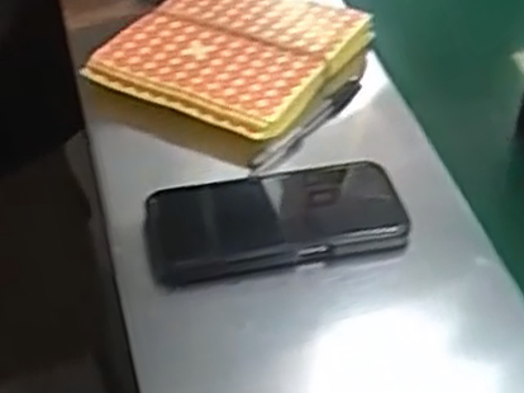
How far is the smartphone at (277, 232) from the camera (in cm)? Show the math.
Edge pixels: (144, 244), (401, 199)
Real size parallel to the image plane ≈ 17.4 cm
Size in pixels = √((401 − 144)² + (244 − 199)²) = 261 px
Focal length ≈ 910 px
Depth = focal length × real size ÷ size in pixels = 910 × 17.4 ÷ 261 = 60.7 cm
